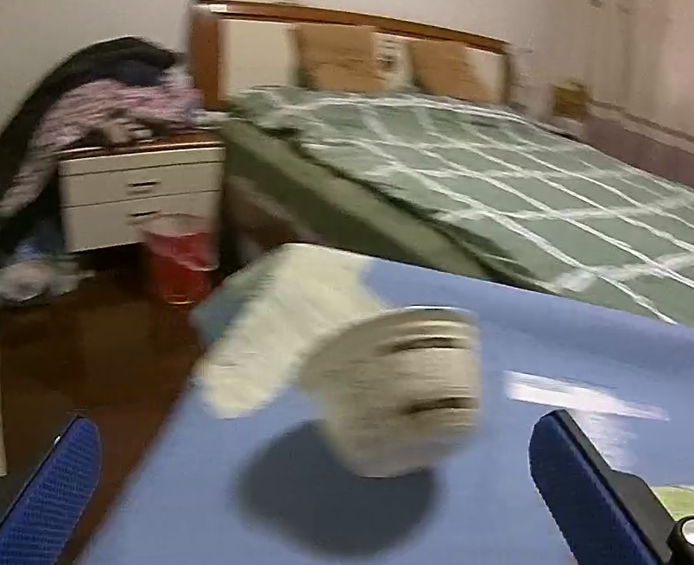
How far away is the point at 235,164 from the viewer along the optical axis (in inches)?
72.27

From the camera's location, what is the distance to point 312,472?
9.66 inches

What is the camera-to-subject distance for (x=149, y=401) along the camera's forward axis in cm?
134.2

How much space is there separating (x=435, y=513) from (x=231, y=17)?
2181 mm

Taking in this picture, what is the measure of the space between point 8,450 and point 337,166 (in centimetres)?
117.8

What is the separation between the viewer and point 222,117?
2.02m

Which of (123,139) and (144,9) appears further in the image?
(144,9)

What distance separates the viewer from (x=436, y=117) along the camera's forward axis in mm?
2183

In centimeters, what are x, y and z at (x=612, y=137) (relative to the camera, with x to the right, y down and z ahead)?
(171.9, -91.3, 302.5)

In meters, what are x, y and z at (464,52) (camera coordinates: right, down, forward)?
(0.645, -1.219, 2.604)

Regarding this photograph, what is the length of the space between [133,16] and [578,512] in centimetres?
223.0

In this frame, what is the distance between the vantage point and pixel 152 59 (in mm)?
1687

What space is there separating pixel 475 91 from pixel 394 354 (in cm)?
269.9

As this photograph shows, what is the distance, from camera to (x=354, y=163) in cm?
149.9

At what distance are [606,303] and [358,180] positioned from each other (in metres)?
0.77

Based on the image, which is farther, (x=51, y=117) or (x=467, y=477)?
(x=51, y=117)

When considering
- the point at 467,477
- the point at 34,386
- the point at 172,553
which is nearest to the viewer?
the point at 172,553

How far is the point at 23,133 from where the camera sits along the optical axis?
1.56 m

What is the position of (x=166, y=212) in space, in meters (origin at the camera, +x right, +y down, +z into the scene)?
(-0.646, -0.253, 1.818)

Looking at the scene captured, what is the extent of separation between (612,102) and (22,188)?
327.5cm

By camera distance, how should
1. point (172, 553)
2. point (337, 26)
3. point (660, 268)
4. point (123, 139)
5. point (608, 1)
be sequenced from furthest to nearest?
1. point (608, 1)
2. point (337, 26)
3. point (123, 139)
4. point (660, 268)
5. point (172, 553)

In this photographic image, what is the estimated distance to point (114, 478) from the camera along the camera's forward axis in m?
1.08

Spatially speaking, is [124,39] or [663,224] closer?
[663,224]
